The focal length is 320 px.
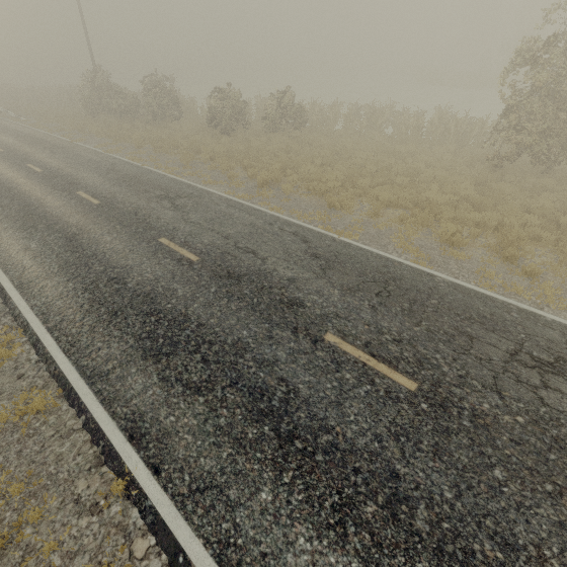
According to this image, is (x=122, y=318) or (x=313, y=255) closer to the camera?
(x=122, y=318)

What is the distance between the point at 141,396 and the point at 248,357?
6.11 ft

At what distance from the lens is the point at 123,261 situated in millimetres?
8413

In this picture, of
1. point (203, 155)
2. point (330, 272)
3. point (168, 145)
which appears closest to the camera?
point (330, 272)

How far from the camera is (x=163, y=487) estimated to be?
4.33 metres

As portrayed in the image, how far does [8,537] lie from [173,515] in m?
2.02

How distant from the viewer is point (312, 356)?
5.90 metres

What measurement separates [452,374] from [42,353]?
7.52m

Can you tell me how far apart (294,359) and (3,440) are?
4.67 meters

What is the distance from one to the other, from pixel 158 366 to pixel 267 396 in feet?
6.81

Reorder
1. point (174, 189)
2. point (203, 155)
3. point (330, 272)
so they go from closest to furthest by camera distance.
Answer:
point (330, 272) → point (174, 189) → point (203, 155)

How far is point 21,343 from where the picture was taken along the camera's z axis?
6.43 metres

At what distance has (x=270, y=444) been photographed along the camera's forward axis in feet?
15.4

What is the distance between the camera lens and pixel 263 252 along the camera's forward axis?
8.75 meters

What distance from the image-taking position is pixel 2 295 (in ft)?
25.0

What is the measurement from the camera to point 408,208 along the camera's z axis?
11.7 meters

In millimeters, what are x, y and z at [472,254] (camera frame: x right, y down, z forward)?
(5170, -813, 9001)

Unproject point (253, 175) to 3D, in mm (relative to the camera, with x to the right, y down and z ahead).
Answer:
(-1353, -4862, 14293)

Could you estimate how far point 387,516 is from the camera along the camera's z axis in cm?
403

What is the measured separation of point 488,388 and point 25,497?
272 inches

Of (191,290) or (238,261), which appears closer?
(191,290)

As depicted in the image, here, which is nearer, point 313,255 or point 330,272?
point 330,272

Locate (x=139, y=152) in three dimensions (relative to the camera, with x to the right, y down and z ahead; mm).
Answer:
(-8141, -7413, 17722)
